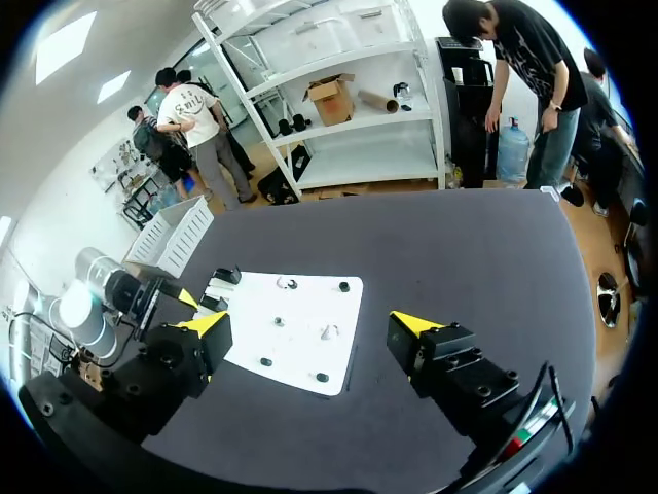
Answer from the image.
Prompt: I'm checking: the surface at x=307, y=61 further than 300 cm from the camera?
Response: No

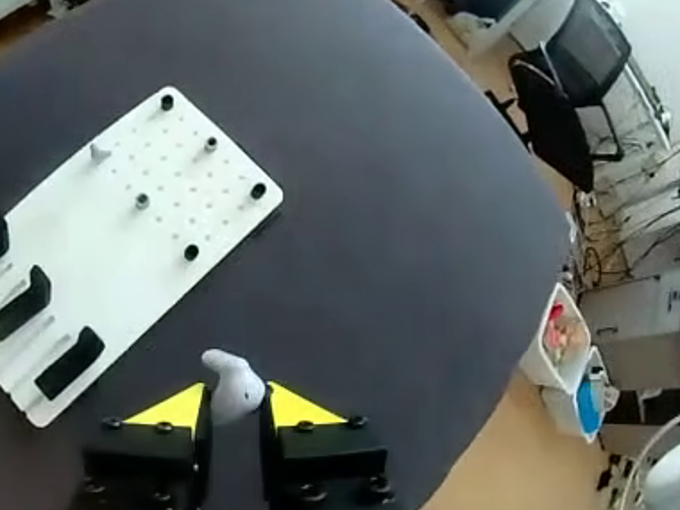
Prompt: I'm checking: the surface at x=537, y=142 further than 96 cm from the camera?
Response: Yes

